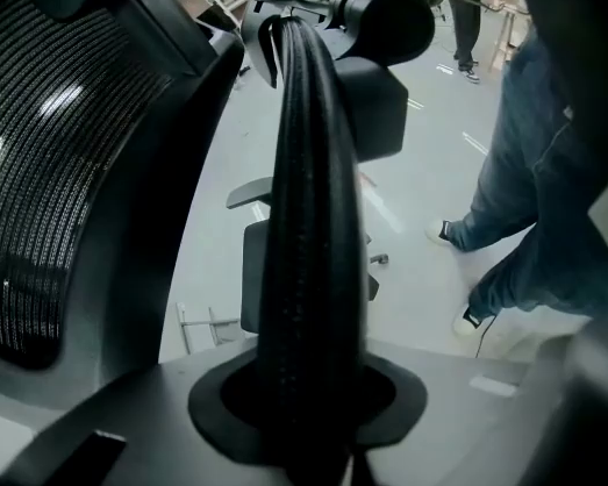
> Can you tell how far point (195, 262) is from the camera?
177.0 cm from the camera.
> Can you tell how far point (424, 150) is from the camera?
101.2 cm from the camera.
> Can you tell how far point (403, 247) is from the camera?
93.5 cm from the camera.
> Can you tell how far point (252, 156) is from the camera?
189.0 cm from the camera.
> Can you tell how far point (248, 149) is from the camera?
198.8 cm from the camera.
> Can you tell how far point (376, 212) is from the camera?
106.1 cm from the camera.
